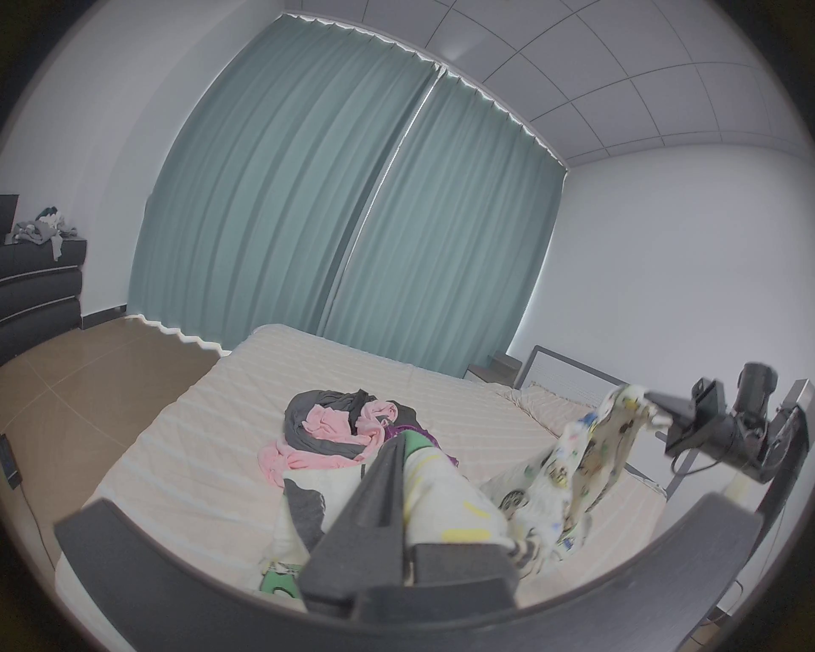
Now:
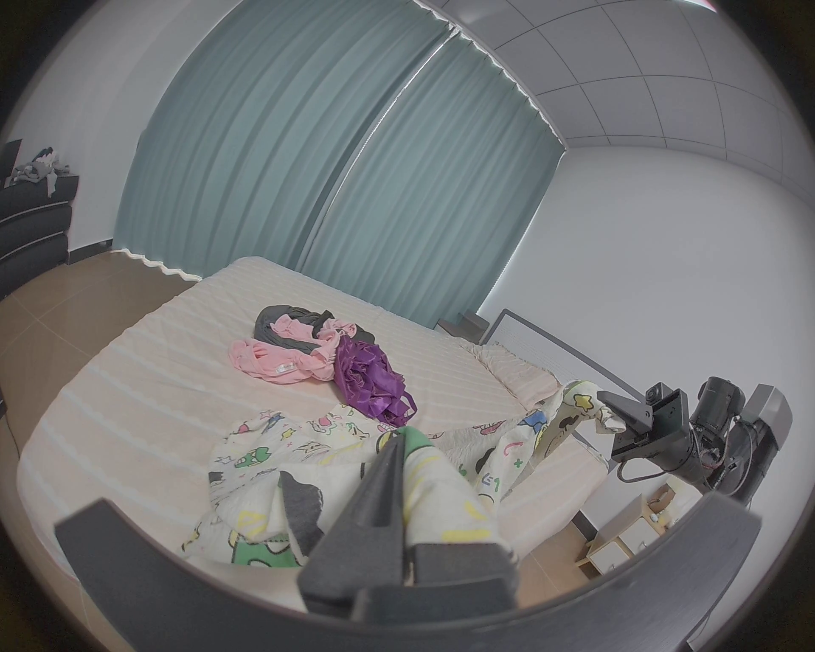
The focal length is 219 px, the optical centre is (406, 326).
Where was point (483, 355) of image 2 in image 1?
[523, 401]
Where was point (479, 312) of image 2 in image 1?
[509, 352]
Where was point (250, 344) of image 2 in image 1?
[283, 452]
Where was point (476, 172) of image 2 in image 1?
[487, 210]
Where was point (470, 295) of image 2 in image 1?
[498, 335]
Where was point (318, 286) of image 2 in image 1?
[343, 352]
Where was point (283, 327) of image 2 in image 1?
[317, 422]
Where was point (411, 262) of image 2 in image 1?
[435, 311]
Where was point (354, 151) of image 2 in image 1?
[365, 206]
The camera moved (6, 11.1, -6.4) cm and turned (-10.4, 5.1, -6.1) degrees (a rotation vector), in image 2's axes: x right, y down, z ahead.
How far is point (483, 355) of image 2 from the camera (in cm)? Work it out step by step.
Match in image 1: (523, 401)
Lens distortion: too large to triangulate
Depth ≈ 150.6 cm
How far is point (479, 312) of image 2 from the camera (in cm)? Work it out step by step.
Match in image 1: (509, 352)
Lens distortion: small
With the camera's turn undone = (509, 352) rotated by (10.4, -5.1, 6.1) degrees = (484, 321)
Disparity in y = 321 − 312 = 9 px, too small to triangulate
Depth ≈ 219.4 cm
